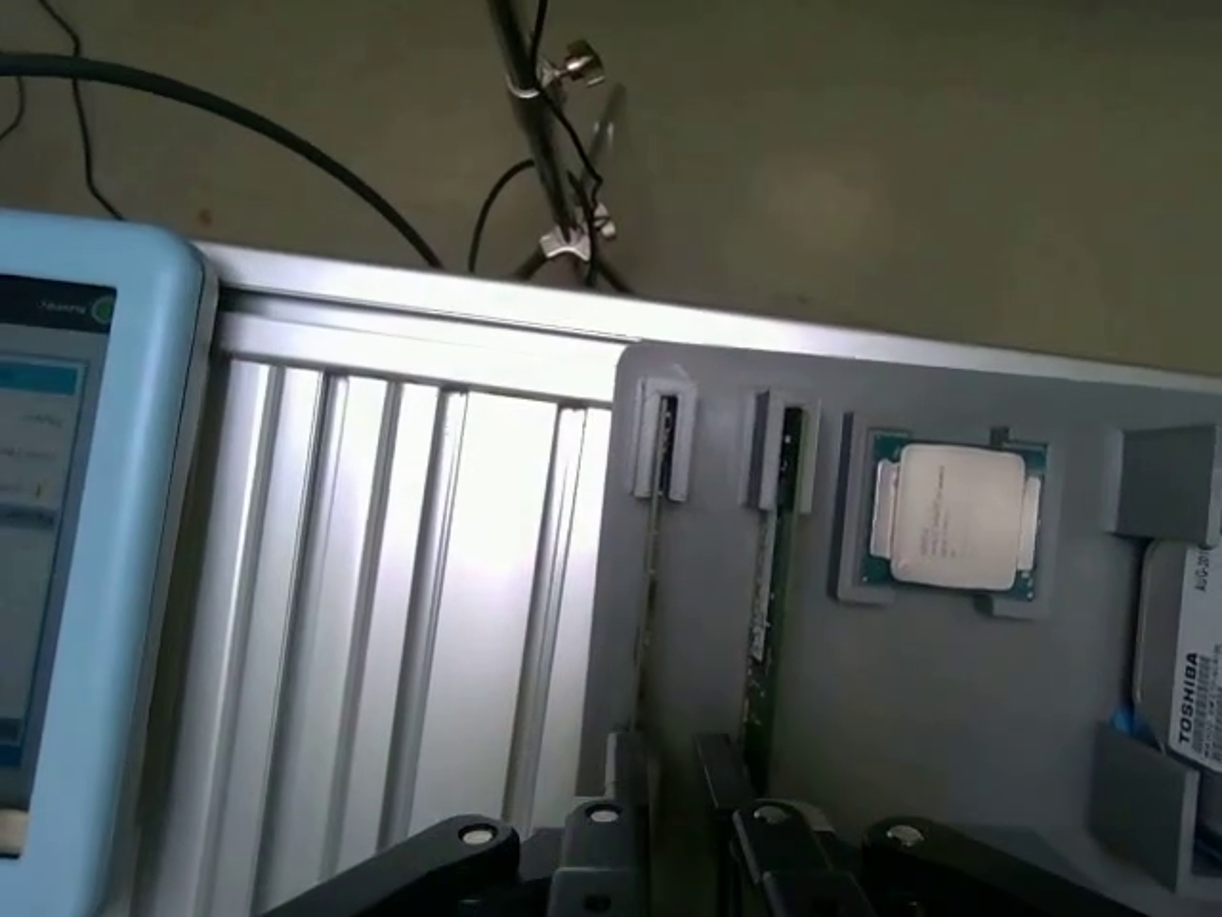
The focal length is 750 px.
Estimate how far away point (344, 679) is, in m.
0.245
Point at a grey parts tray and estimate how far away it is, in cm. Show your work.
Location: (951, 707)
Endpoints: (595, 596), (1131, 648)
Span in the image = sqrt((1131 - 595)**2 + (648 - 596)**2) = 539 px
Actual span ~ 17.0 cm
Depth = focal length * actual span / span in the image = 750 * 17.0 / 539 = 23.7 cm
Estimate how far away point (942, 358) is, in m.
0.240
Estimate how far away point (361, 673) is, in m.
0.245
